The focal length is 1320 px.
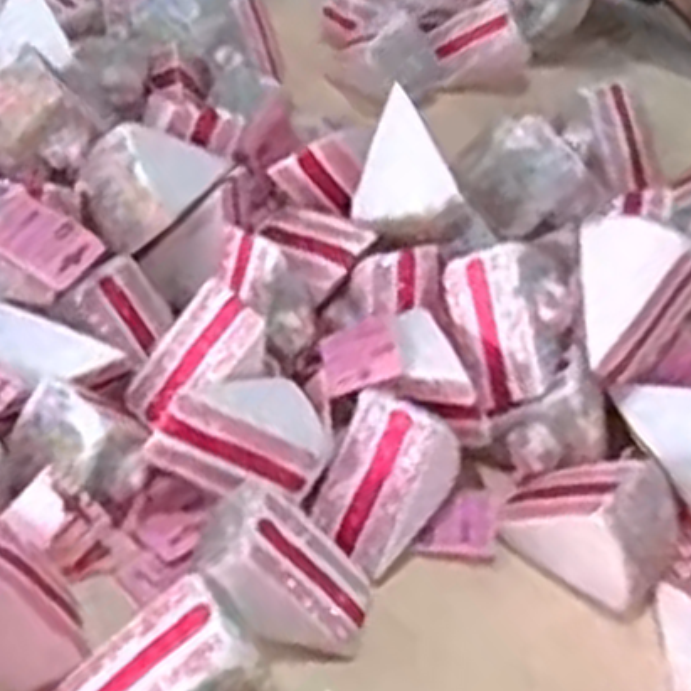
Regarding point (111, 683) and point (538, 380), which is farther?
point (538, 380)

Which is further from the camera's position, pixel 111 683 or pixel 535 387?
pixel 535 387

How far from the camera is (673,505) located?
713 mm

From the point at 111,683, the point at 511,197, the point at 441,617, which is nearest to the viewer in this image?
the point at 111,683

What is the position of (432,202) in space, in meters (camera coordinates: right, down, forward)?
(0.052, -0.086, 0.797)

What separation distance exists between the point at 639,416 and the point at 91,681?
1.127ft

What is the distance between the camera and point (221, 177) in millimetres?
842

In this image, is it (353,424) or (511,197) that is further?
(511,197)

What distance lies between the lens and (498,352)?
76.8 cm

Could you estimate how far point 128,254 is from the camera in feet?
2.640

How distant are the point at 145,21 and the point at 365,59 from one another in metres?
0.192

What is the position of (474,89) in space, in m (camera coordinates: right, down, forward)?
(0.112, -0.222, 1.147)

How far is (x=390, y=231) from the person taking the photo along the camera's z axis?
0.806 metres

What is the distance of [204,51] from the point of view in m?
1.046

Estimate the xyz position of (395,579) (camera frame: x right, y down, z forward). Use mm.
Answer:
(27, 125, 714)

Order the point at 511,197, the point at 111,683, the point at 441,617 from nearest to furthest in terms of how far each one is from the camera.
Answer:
1. the point at 111,683
2. the point at 441,617
3. the point at 511,197

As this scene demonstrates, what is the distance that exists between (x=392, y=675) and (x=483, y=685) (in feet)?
0.150

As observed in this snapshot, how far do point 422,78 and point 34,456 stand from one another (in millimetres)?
539

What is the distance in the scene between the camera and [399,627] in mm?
696

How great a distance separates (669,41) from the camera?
4.611 ft

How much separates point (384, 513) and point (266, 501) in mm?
87

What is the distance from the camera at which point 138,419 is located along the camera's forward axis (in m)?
0.745

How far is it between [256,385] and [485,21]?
0.545 m
